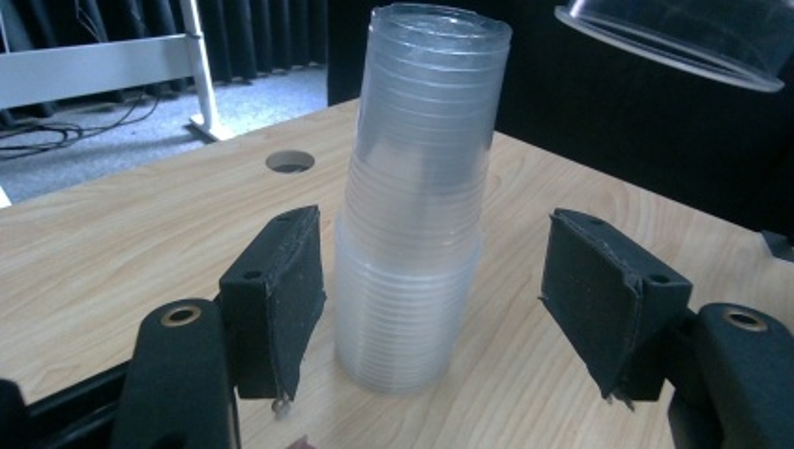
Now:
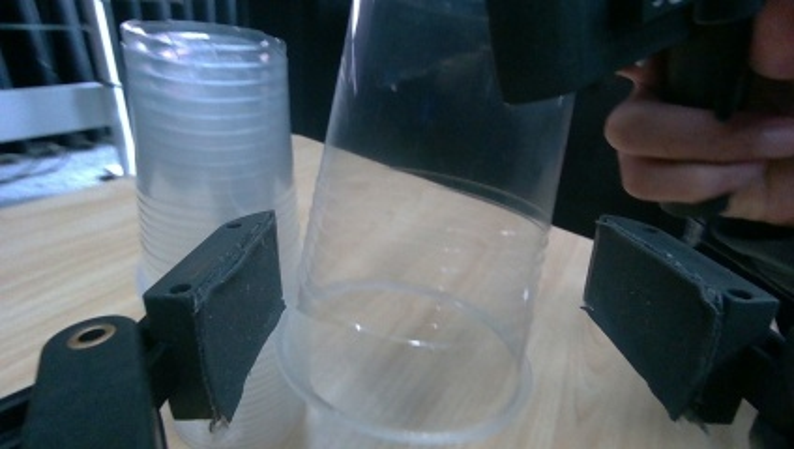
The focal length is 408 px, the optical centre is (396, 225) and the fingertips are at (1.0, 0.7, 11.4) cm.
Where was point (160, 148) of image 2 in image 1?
[384, 124]
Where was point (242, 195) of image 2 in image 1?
[444, 174]
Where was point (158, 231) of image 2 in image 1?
[365, 194]
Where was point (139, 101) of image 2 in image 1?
[375, 80]
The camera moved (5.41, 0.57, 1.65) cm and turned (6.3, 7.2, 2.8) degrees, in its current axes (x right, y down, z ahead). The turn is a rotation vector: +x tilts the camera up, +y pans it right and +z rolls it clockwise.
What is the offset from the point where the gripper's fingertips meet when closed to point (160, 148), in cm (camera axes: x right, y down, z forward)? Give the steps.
Match in image 1: (384, 124)
Lens distortion: small
Corrected for the turn = (384, 124) rotated by (-6.3, -7.2, -2.8) degrees = (329, 172)
Shift in x = 329 - 160 = 169 px
Pixels from centre = 329 - 396 = -67 px
Depth = (focal length × move right - pixels from centre × move ahead) / shift = (408 × 5.41 - (-67) × 1.65) / 169 = (2207.28 - (-110.55)) / 169 = 2317.83 / 169 = 13.7 cm
Right of the camera = (x - centre x) × depth / focal length = (160 - 396) × 13.7 / 408 = -7.9 cm
Down from the camera = (y - centre y) × depth / focal length = (148 - 225) × 13.7 / 408 = -2.6 cm
From the fingertips = (right, down, depth) - fingertips = (-7.9, -2.6, 13.7) - (1.0, 0.7, 11.4) = (-8.9, -3.3, 2.3) cm
Between the fingers? no
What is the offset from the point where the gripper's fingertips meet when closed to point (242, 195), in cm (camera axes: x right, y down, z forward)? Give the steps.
Match in image 1: (444, 174)
Lens distortion: small
Corrected for the turn = (444, 174) rotated by (-6.3, -7.2, -2.8) degrees = (391, 218)
Shift in x = 391 - 242 = 149 px
Pixels from centre = 391 - 396 = -5 px
Depth = (focal length × move right - pixels from centre × move ahead) / shift = (408 × 5.41 - (-5) × 1.65) / 149 = (2207.28 - (-8.25)) / 149 = 2215.53 / 149 = 14.9 cm
Right of the camera = (x - centre x) × depth / focal length = (242 - 396) × 14.9 / 408 = -5.6 cm
Down from the camera = (y - centre y) × depth / focal length = (195 - 225) × 14.9 / 408 = -1.1 cm
From the fingertips = (right, down, depth) - fingertips = (-5.6, -1.1, 14.9) - (1.0, 0.7, 11.4) = (-6.6, -1.8, 3.5) cm
Between the fingers? no
